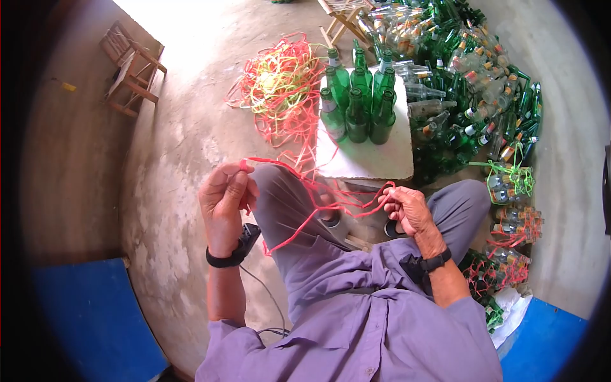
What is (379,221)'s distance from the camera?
0.821m

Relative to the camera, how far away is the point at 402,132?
61.0cm

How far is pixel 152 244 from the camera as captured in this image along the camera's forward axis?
95.5cm

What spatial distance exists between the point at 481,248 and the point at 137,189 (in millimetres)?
2297

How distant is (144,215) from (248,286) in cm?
103.4

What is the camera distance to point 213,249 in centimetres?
25.9

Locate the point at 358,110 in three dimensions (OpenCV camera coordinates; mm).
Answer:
(99, -204, 459)

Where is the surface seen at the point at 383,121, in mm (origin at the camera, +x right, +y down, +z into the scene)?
(170, -183, 470)

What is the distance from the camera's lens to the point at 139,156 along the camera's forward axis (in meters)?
1.102

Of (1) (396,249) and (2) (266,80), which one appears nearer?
(1) (396,249)

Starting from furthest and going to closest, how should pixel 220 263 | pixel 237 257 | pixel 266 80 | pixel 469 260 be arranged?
pixel 266 80 → pixel 469 260 → pixel 237 257 → pixel 220 263

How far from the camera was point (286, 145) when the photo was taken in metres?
0.905

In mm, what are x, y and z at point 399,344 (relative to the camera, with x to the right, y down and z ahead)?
(114, 215, 195)

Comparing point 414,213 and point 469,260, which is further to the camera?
point 469,260

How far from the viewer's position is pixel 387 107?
431 mm

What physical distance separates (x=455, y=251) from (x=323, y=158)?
0.480m

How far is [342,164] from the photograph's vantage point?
0.635m

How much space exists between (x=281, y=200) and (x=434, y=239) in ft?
1.072

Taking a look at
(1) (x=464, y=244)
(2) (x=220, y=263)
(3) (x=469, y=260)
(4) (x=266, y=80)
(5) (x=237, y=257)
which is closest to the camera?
(2) (x=220, y=263)

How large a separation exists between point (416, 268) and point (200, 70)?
167.0 centimetres

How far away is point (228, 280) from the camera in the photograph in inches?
11.42

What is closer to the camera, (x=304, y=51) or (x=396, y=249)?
(x=396, y=249)

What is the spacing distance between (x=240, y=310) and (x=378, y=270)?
0.305m
